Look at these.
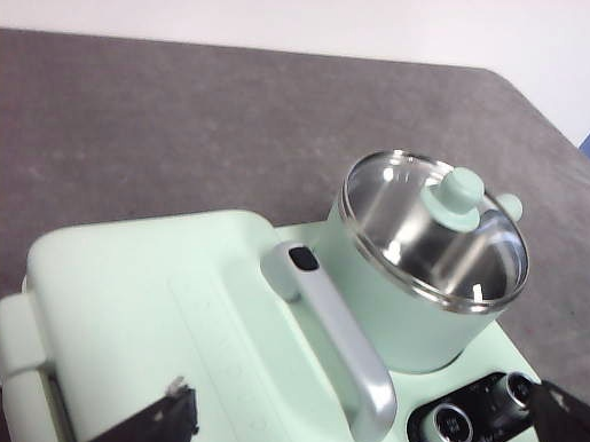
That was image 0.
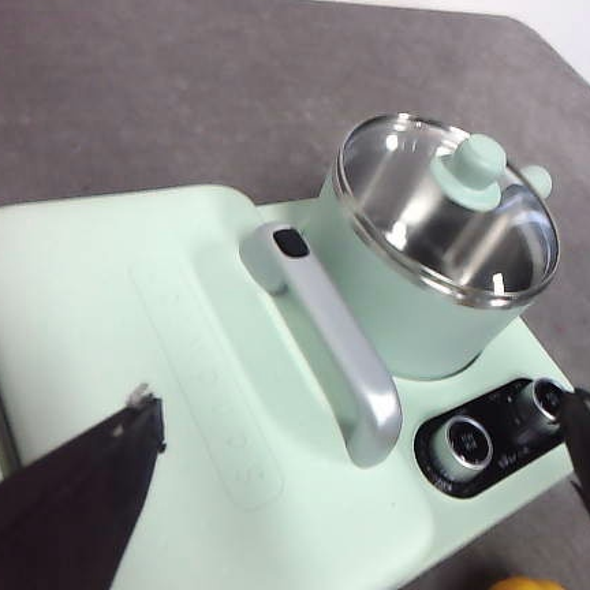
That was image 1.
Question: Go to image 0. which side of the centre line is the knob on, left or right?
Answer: right

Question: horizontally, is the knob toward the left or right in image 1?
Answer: right

